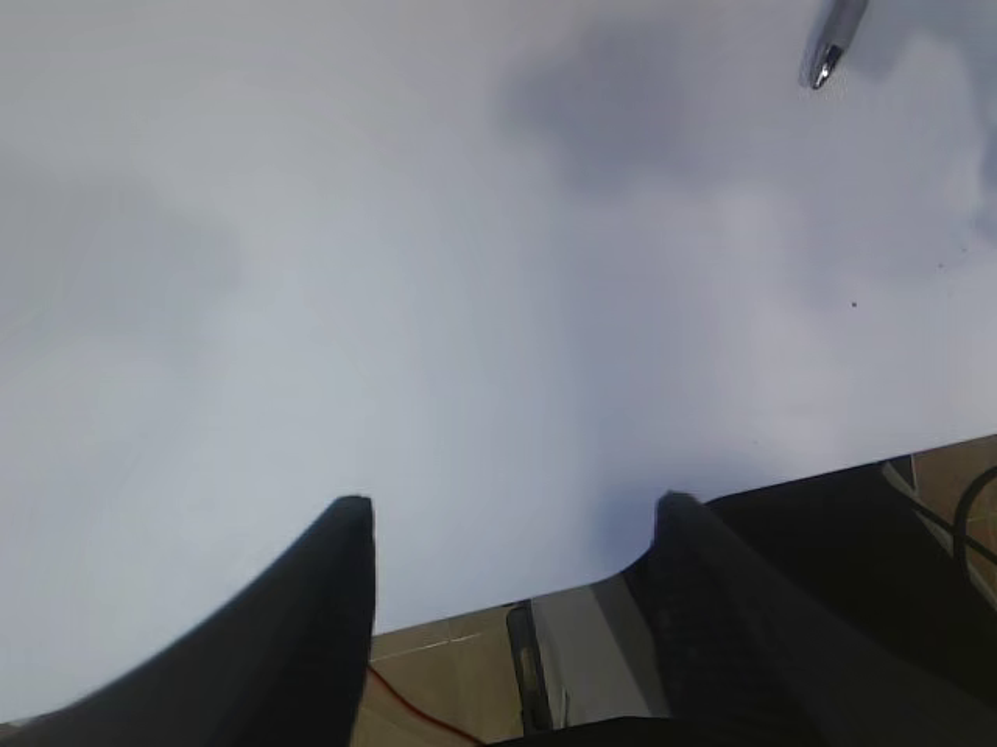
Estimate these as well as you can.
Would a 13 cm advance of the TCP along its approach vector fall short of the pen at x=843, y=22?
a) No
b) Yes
b)
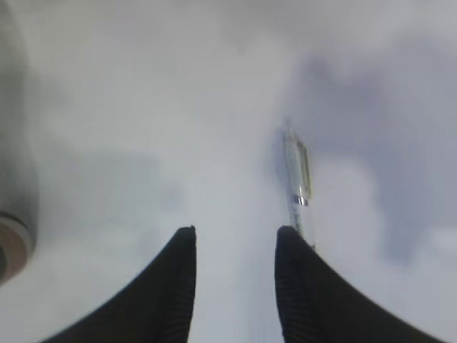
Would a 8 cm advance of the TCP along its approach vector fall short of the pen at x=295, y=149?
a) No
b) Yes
b)
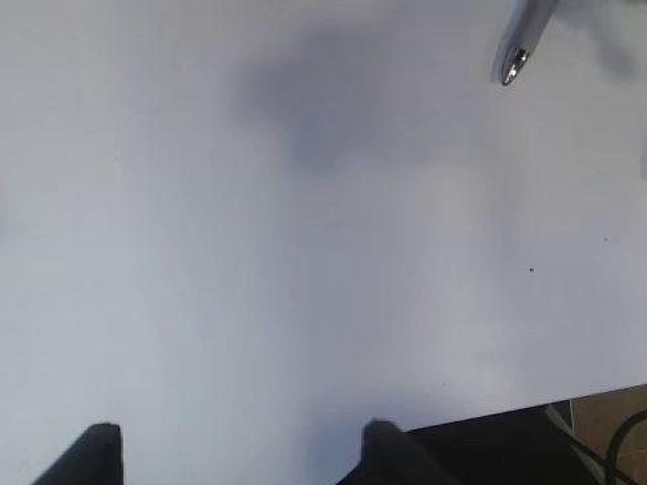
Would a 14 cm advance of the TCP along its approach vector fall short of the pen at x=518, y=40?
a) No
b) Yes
b)
